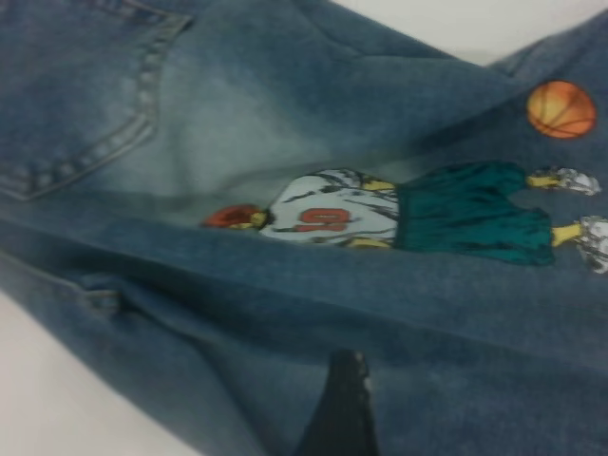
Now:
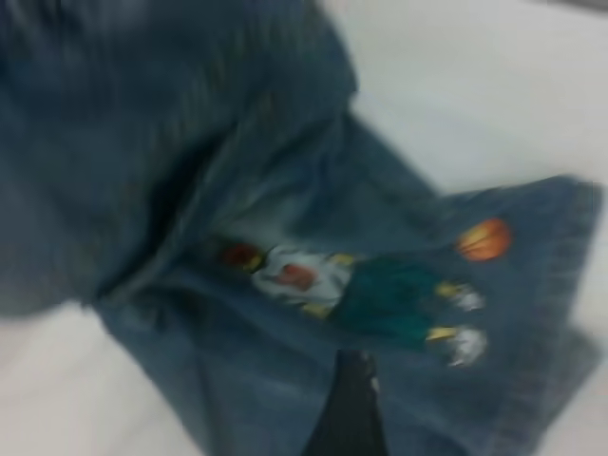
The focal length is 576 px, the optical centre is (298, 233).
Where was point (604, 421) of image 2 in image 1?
out of view
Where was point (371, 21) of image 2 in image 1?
out of view
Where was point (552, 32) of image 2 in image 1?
out of view
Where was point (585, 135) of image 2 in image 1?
out of view
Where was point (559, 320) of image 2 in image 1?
out of view
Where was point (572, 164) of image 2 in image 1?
out of view
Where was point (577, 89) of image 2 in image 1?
out of view
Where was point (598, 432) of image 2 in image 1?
out of view
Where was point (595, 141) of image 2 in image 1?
out of view
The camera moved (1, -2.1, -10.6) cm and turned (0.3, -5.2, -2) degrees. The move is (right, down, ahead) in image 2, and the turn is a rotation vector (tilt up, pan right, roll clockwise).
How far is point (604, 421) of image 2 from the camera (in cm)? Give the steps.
In image 1: out of view, so can't triangulate
Depth ≈ 32.8 cm
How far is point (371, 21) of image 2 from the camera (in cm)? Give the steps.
In image 1: out of view, so can't triangulate
Depth ≈ 42.3 cm
